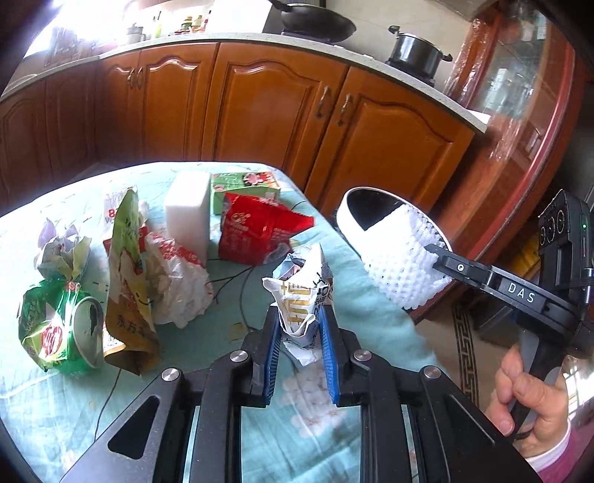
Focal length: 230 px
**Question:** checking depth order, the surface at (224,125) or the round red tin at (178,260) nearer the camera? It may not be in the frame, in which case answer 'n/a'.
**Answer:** n/a

**Question:** quick check: the surface at (228,147) or the light-teal floral tablecloth at (266,440) closer to cam? It may not be in the frame, in which case answer 'n/a'.
**Answer:** The light-teal floral tablecloth at (266,440)

**Question:** Is a wrapper visible?
**Answer:** Yes

**Question:** I wonder if the surface at (329,251) is further away from the camera than the surface at (258,402).
**Answer:** Yes

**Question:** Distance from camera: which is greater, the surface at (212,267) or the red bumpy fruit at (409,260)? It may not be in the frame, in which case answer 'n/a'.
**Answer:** n/a

